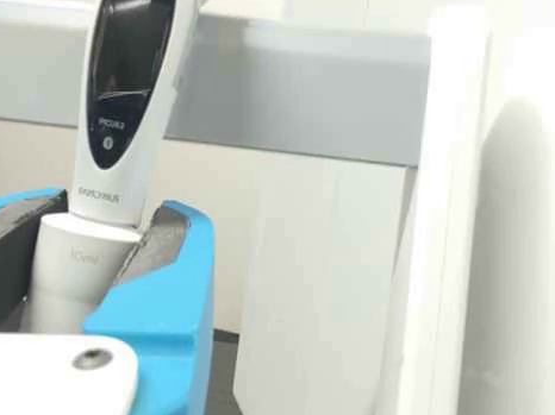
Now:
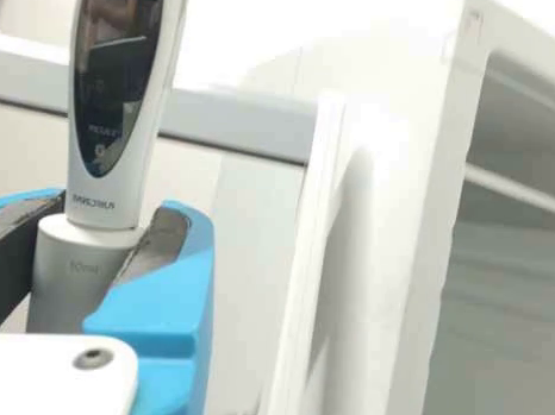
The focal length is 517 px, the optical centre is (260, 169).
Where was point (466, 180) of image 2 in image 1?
out of view
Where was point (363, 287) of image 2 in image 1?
[534, 383]
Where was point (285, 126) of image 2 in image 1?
[365, 96]
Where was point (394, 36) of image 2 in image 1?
out of view
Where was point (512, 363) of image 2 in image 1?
out of view
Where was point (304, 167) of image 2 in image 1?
[408, 168]
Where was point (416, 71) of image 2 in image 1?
out of view
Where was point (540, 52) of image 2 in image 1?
out of view
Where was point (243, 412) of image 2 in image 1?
out of view
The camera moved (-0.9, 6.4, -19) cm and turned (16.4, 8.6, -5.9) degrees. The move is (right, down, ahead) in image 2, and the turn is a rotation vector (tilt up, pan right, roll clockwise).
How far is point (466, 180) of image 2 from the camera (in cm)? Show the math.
Same point in image 1: out of view, so can't triangulate
Depth ~ 39.5 cm
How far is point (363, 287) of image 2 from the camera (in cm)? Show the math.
Same point in image 1: (534, 383)
Lens distortion: small
Without the rotation = (534, 383) rotated by (-16.4, -8.6, 5.9) degrees = (448, 590)
Shift in y = 590 - 287 = 303 px
Pixels from centre = 590 - 169 = 421 px
Depth = (focal length * move down - pixels from centre * move ahead) / shift = (517 * 6.4 - 421 * (-19)) / 303 = (3308.8 - (-7999)) / 303 = 11307.8 / 303 = 37.3 cm
